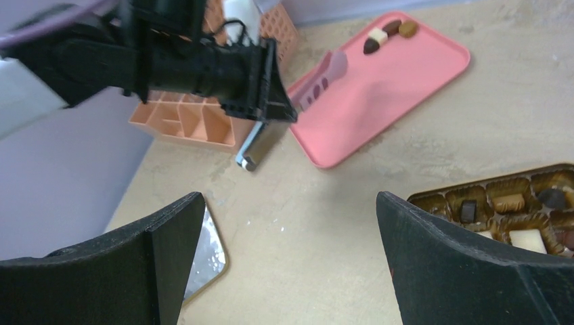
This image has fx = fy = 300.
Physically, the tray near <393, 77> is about 307 mm in length.
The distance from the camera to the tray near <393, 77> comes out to 513 mm.
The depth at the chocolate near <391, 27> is 548 mm.
